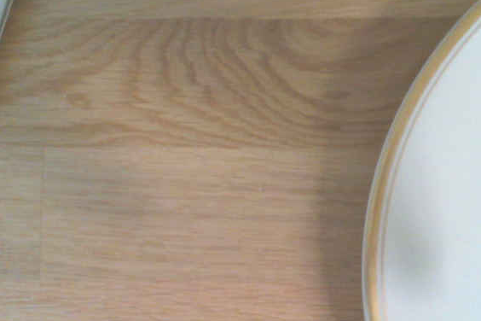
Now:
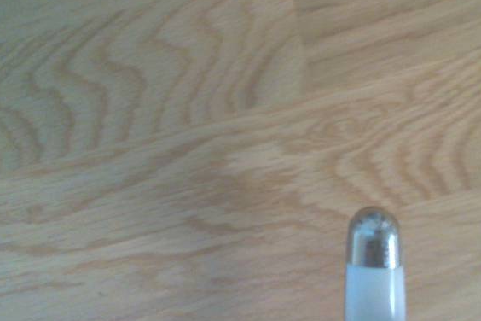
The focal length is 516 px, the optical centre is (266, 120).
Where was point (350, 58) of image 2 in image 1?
out of view
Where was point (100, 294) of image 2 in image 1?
out of view
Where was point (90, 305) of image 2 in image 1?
out of view
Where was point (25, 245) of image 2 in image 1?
out of view
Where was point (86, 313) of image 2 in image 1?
out of view
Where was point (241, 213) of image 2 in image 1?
out of view
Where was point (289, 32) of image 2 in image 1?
out of view
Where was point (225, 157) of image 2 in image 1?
out of view
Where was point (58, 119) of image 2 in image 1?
out of view
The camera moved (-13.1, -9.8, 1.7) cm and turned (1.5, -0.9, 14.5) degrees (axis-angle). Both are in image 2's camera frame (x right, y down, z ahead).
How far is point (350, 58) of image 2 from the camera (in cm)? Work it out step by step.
Match in image 1: out of view, so can't triangulate
Depth ≈ 19.7 cm
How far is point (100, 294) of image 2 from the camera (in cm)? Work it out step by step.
Match in image 1: out of view, so can't triangulate
Depth ≈ 20.2 cm
